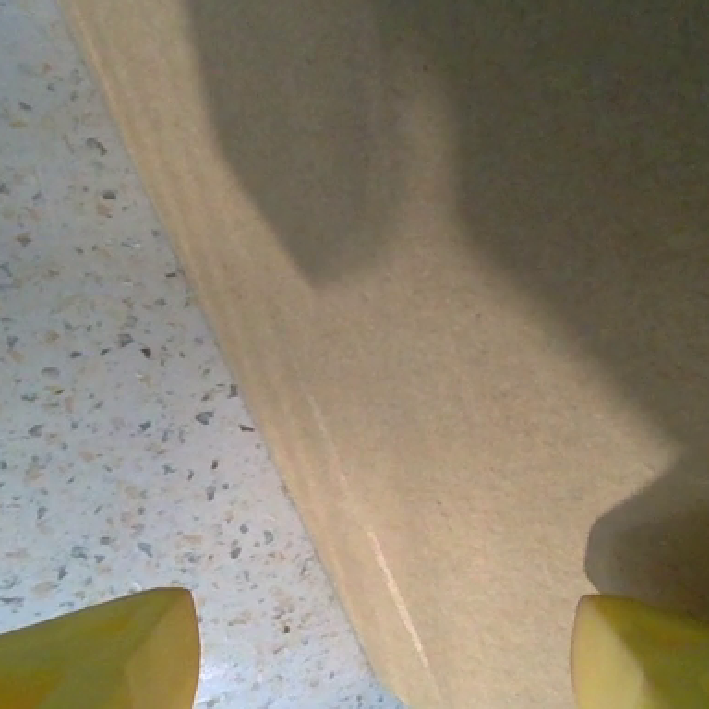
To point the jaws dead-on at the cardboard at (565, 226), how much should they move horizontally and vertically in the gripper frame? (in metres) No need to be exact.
0.02 metres right and 0.05 metres up.
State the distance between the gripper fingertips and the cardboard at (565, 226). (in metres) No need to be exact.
Around 0.06 metres.
